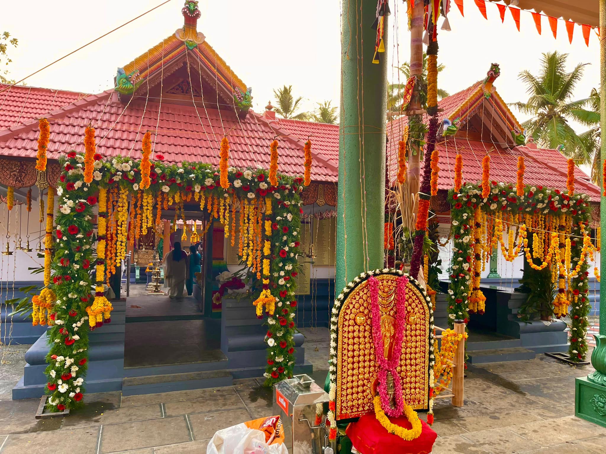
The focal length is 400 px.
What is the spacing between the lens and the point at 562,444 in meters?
4.89

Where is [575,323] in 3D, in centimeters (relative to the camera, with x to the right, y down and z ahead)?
(613, 217, 898)

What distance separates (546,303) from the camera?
9820mm

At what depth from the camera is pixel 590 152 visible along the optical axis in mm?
20969

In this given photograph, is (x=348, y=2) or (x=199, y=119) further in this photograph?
(x=199, y=119)

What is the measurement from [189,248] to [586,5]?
14.4m

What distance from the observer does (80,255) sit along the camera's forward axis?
231 inches

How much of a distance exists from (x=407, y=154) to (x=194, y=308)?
8.21m

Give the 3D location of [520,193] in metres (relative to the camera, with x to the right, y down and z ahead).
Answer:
(3.95, -0.61, 7.26)

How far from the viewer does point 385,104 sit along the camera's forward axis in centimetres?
421

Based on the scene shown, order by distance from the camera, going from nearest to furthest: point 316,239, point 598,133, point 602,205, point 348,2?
point 348,2 < point 602,205 < point 316,239 < point 598,133

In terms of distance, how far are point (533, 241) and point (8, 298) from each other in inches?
457

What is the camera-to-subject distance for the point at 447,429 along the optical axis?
5.49m

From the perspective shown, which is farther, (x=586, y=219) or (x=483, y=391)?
(x=586, y=219)

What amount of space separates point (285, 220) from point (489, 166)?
370 centimetres

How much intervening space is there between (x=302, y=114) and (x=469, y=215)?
945 inches

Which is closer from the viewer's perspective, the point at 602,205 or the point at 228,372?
the point at 602,205

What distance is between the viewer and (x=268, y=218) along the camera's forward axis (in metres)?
7.02

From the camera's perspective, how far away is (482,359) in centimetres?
876

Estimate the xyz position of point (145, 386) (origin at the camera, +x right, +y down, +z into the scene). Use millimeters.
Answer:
(-2536, 2579, 6449)

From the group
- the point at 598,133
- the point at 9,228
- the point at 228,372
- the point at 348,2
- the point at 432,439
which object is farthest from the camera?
the point at 598,133

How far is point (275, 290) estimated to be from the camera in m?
7.05

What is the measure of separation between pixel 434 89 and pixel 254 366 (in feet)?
19.0
